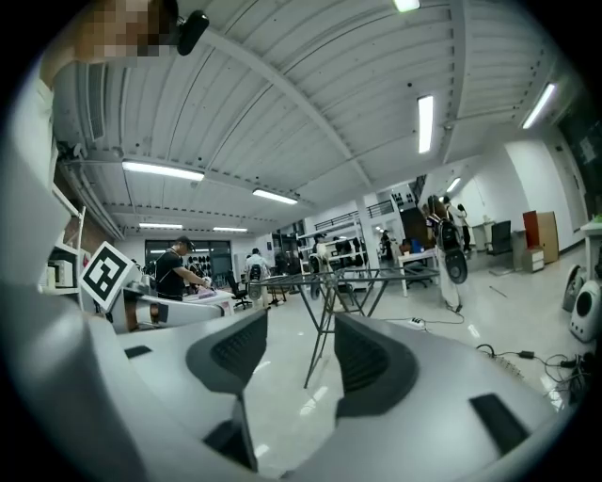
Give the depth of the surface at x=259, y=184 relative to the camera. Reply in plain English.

About 2.99 m from the camera.

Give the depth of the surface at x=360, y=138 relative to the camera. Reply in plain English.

About 2.00 m from the camera.

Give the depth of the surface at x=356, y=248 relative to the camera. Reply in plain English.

About 3.49 m from the camera.

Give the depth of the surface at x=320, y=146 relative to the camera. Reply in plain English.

About 2.15 m from the camera.

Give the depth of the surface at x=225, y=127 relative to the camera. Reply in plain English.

About 1.43 m from the camera.

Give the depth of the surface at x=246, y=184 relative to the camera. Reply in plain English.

About 2.73 m from the camera.

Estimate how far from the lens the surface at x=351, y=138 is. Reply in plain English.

It's roughly 2.00 m from the lens.

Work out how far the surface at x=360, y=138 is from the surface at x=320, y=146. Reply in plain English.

Estimated: 0.72 m.

